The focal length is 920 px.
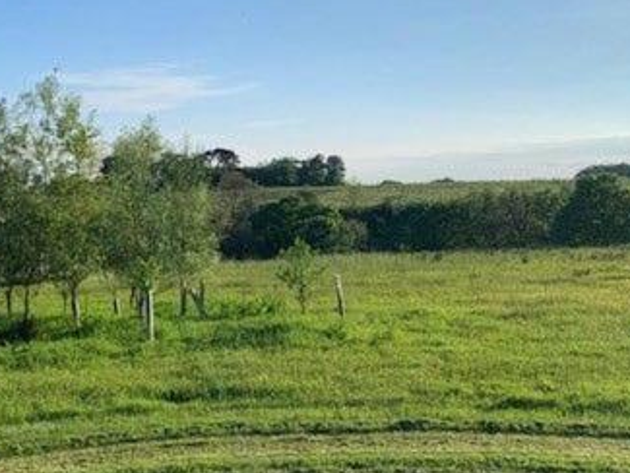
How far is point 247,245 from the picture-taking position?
159ft

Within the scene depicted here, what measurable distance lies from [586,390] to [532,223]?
44098 millimetres

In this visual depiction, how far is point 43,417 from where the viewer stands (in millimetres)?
10451

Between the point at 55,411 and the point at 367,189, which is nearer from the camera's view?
the point at 55,411

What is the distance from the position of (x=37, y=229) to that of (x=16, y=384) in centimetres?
619

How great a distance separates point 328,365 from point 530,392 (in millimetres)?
2936

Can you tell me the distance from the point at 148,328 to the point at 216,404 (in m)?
6.10

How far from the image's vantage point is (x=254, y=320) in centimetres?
1678

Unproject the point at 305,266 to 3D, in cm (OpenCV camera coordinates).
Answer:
(-22, 66, 2013)

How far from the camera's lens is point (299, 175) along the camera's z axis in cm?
7614

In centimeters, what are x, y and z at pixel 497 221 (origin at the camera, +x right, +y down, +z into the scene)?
(1052, -82, 5369)

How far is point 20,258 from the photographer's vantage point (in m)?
17.6

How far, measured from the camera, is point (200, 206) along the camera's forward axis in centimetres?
1903

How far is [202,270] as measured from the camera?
18.7 metres

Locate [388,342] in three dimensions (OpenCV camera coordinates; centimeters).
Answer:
(119, 172, 1500)

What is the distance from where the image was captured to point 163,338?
52.1 feet

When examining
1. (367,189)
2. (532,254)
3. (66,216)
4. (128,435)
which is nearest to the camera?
(128,435)

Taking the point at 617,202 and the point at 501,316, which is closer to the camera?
the point at 501,316

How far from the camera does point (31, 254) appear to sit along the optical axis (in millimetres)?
17654

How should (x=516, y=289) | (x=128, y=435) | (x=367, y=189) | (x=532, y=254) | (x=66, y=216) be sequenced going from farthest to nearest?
(x=367, y=189)
(x=532, y=254)
(x=516, y=289)
(x=66, y=216)
(x=128, y=435)

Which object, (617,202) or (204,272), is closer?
(204,272)

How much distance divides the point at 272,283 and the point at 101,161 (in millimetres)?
10056

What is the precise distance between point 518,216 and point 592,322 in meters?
37.7
